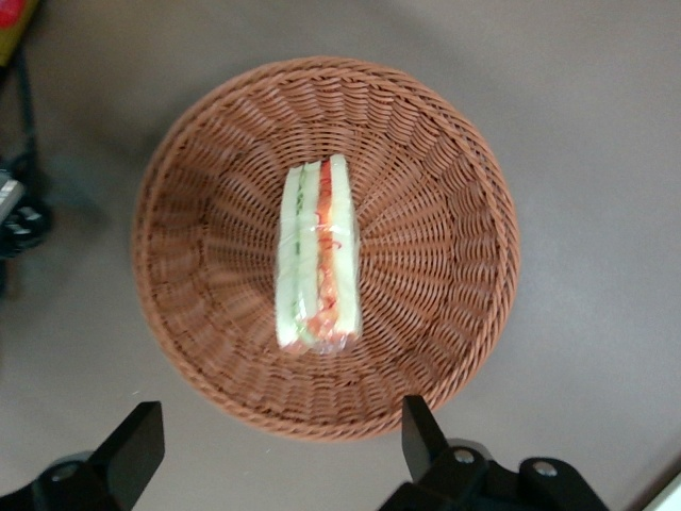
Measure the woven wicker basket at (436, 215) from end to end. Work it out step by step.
Actual size ≈ 28.9 cm
Opposite edges: (135, 249), (518, 249)
Size in the image = 518 - 135 = 383 px
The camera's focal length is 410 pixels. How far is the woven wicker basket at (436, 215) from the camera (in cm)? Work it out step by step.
Depth = focal length · actual size / size in the image = 410 · 28.9 / 383 = 30.9 cm
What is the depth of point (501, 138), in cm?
33.7
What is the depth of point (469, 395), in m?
0.377
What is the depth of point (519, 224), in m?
0.348
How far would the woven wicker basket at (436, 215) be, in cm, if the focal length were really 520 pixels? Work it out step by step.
Depth = focal length · actual size / size in the image = 520 · 28.9 / 383 = 39.2 cm
